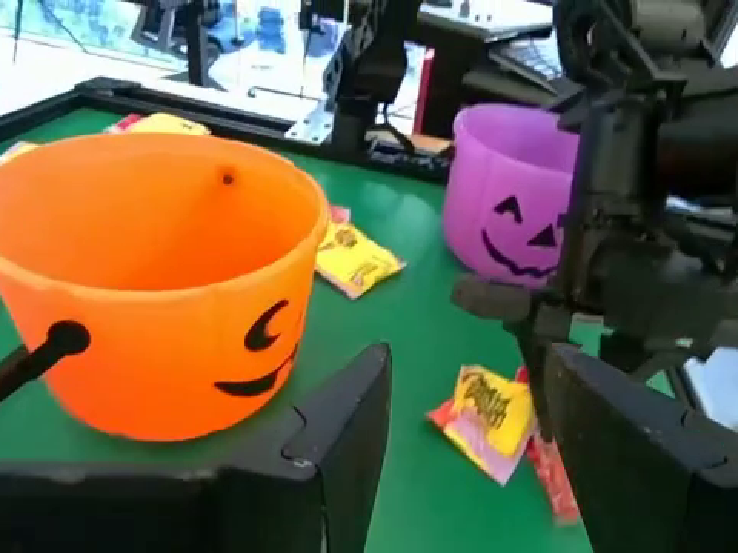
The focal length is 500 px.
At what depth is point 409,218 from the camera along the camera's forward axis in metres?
0.569

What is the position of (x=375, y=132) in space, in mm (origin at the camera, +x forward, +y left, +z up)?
(696, -11, 200)

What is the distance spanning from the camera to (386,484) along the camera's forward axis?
0.984 ft

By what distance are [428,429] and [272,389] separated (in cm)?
10.8

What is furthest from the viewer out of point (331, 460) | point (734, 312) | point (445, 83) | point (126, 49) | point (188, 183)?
point (126, 49)

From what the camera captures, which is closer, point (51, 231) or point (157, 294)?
point (157, 294)

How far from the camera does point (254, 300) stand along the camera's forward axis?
237 millimetres

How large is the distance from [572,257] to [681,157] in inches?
2.97

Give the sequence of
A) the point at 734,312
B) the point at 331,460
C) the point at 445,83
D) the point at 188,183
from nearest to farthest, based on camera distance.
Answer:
1. the point at 331,460
2. the point at 734,312
3. the point at 188,183
4. the point at 445,83

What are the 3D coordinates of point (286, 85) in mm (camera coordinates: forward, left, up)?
(3319, 534, 1255)

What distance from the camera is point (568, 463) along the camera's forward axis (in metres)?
0.090

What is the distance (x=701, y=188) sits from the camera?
23.5cm

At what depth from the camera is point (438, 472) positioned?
0.311 meters

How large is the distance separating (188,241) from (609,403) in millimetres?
349

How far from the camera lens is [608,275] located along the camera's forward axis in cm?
26.0

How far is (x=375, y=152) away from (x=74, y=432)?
48.0 centimetres

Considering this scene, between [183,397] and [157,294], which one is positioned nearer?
[157,294]

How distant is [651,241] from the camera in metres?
0.256

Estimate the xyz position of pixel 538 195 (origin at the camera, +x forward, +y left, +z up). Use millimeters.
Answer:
(401, -140, 67)

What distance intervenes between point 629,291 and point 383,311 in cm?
22.2

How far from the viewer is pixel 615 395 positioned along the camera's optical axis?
75 millimetres

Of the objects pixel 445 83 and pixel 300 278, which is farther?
pixel 445 83

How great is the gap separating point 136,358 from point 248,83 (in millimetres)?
3272
